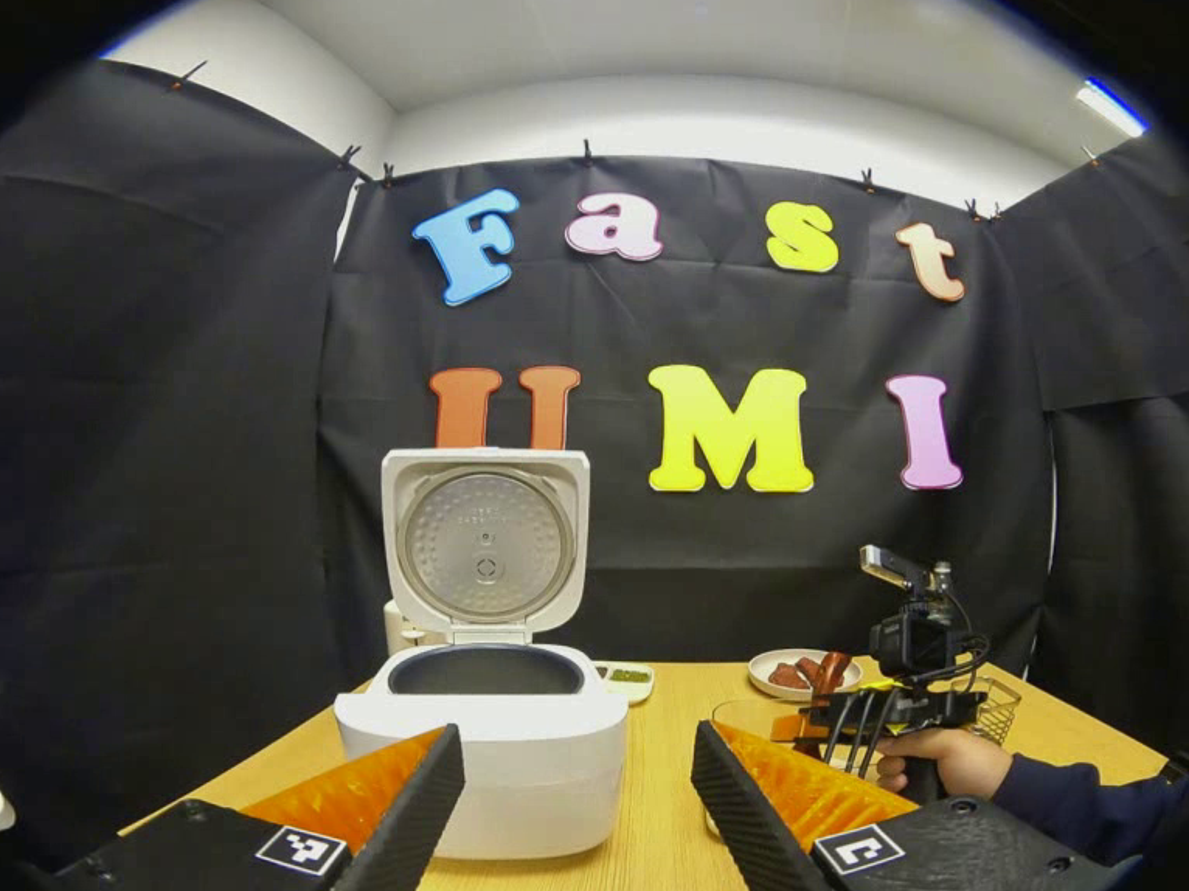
The lid stays put; if you carried the white plate at [764, 660] there, would you move it right or left across the image?
Answer: Left.
Quick check: is the lid narrow enough for fingers that open to 5 inches? Answer yes or no.
Answer: No.
Versus the lid, is the white plate at [764, 660] closer or farther in camera depth?
Answer: Farther.
For the lid to reach the white plate at [764, 660], which vertical direction in the image does it need to move?
Answer: Down.
